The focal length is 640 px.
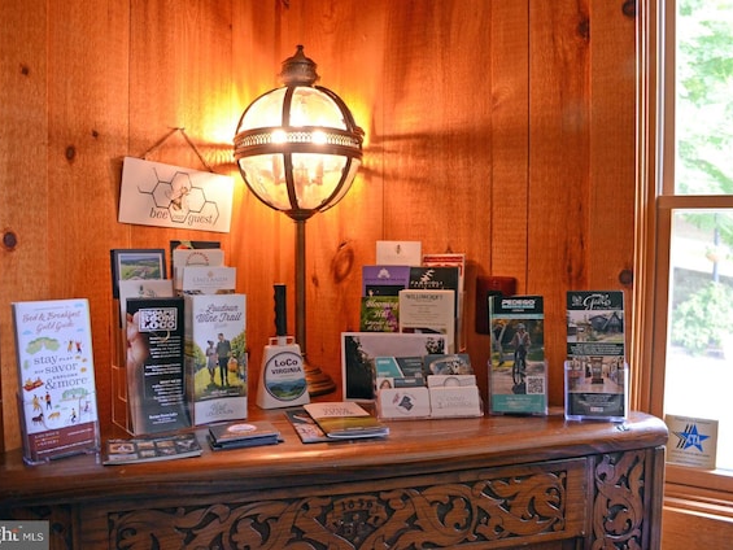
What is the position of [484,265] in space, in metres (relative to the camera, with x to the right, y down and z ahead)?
(0.32, -0.03, 1.72)

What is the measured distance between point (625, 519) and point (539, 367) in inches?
14.6

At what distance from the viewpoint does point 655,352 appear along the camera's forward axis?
1622 millimetres

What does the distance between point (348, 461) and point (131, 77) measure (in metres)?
1.02

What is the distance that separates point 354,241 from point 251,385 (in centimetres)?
51

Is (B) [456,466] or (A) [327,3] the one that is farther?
(A) [327,3]

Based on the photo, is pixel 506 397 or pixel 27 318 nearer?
pixel 27 318

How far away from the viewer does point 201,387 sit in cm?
142

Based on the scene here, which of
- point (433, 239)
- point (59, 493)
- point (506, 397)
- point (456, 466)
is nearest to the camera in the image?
point (59, 493)

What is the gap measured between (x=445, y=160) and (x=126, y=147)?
819 millimetres

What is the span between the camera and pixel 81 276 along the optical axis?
4.63ft

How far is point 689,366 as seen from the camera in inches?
63.4

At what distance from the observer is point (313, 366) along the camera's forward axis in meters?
1.87

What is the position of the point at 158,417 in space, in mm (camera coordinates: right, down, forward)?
(-437, 299, 1359)

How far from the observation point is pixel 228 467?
3.80 feet

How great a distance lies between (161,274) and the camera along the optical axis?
1464mm

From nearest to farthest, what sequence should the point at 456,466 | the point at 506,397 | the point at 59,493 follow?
the point at 59,493
the point at 456,466
the point at 506,397

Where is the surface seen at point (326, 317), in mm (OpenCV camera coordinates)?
(-121, 127, 1943)

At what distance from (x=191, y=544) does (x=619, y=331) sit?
39.3 inches

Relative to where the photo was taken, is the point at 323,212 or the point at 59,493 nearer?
the point at 59,493

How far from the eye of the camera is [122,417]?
1.45 m

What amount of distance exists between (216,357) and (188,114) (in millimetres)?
650

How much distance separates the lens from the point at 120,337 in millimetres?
1388
